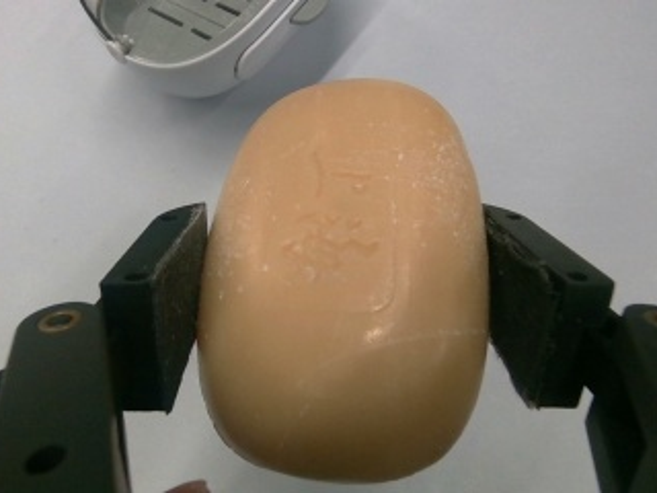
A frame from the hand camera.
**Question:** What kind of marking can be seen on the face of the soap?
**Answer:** Faint molded characters and lines

**Question:** The dish at pixel column 189, row 40 is how far from the camera? (in cm)
**Answer:** 18.4

**Question:** Which sits closer to the camera, point column 68, row 103 or point column 276, row 428, in this frame?
**Answer:** point column 276, row 428

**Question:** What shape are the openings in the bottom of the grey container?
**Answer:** Long, narrow slots

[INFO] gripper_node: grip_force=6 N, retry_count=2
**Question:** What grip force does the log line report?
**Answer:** The log line reports a grip force of 6 N.

**Question:** Please report the distance between the lens and point column 426, row 356. (in cm)
**Answer:** 7.6

**Question:** How far into the scene is point column 545, row 311, counting from the camera? (in cm)
**Answer:** 7.7

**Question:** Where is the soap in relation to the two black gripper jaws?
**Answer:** Between them

